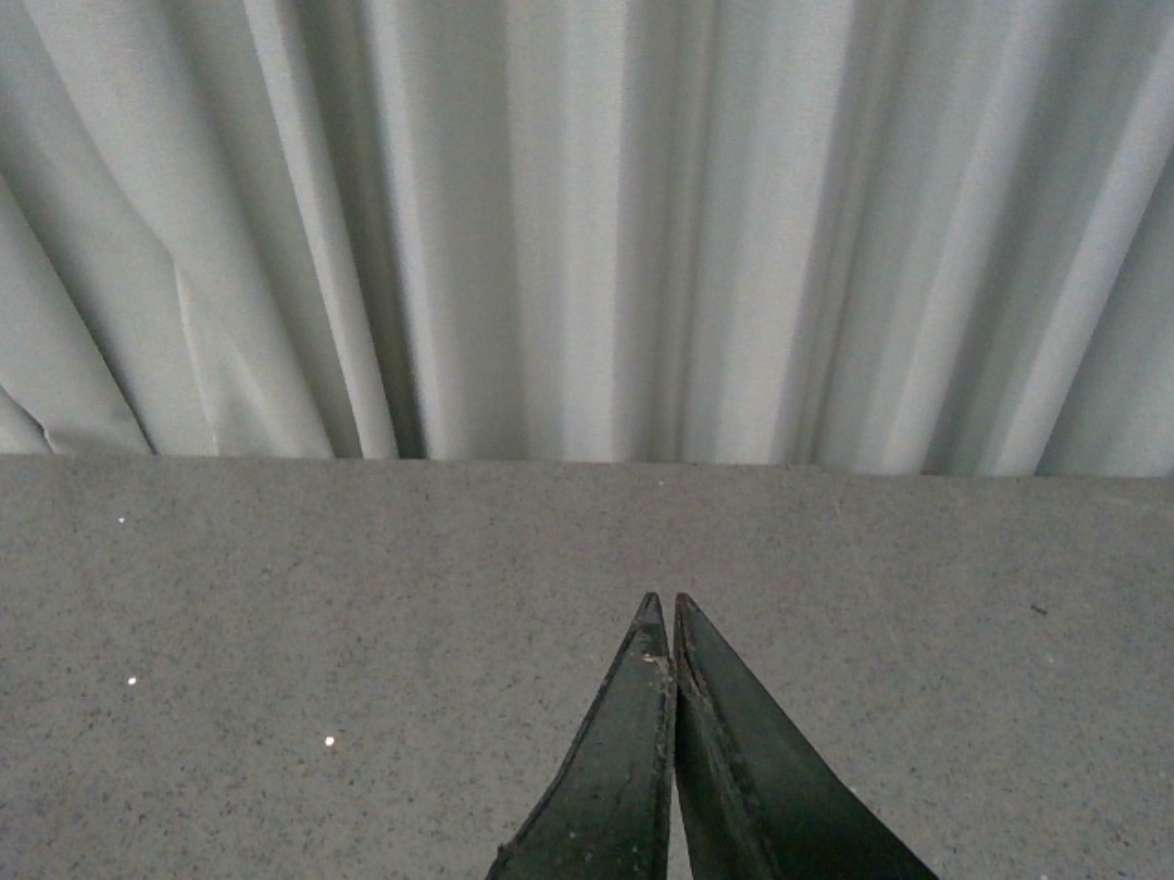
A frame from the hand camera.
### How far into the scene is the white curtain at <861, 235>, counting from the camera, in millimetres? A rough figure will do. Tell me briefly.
That's 552mm.

